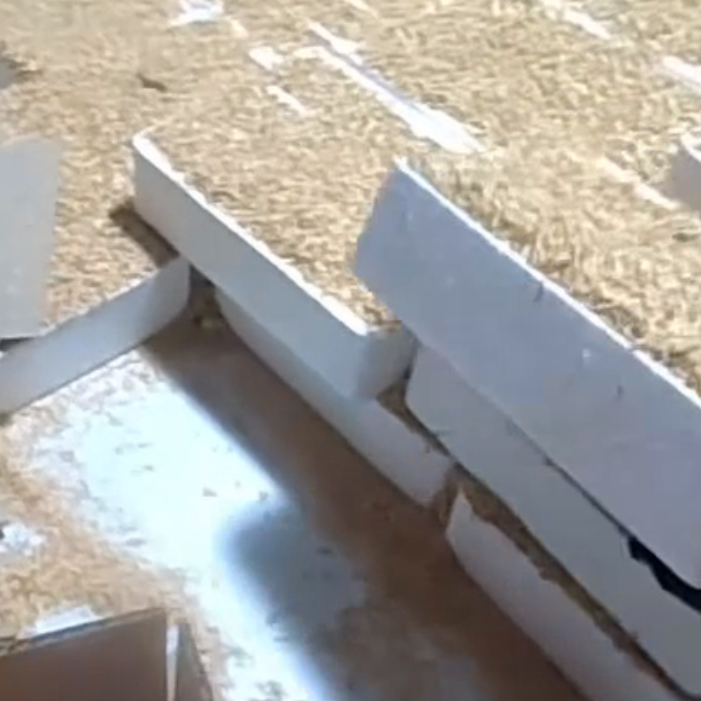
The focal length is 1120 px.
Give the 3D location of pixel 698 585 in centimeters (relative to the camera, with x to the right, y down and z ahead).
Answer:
(14.0, 9.6, 49.4)

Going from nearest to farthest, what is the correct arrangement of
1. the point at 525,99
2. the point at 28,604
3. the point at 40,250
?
the point at 28,604 → the point at 40,250 → the point at 525,99

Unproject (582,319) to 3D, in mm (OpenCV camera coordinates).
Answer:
(98, -14, 508)

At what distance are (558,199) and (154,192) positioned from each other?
32.2cm

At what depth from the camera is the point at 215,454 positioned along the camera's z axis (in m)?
0.784

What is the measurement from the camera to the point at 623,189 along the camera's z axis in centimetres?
65.0

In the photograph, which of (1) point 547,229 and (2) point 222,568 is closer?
(1) point 547,229

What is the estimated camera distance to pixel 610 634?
0.669 metres

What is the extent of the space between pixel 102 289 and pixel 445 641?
1.059 feet

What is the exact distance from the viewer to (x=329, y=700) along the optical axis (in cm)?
68.8

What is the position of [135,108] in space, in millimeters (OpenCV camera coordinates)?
(-174, -197, 885)

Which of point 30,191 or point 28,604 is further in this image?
point 30,191

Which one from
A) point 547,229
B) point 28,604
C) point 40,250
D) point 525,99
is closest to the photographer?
point 547,229

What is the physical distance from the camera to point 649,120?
841 mm

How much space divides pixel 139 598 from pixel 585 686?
27.1 cm

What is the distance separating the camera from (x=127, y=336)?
804mm

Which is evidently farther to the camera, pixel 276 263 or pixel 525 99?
pixel 525 99

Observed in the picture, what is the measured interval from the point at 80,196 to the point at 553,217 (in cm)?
40.2

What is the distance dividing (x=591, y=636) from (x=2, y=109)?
57.6cm

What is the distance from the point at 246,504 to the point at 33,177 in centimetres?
28.3

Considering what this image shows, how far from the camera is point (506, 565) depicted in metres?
0.705

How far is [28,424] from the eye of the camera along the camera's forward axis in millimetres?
776

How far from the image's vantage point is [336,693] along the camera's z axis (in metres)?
0.691
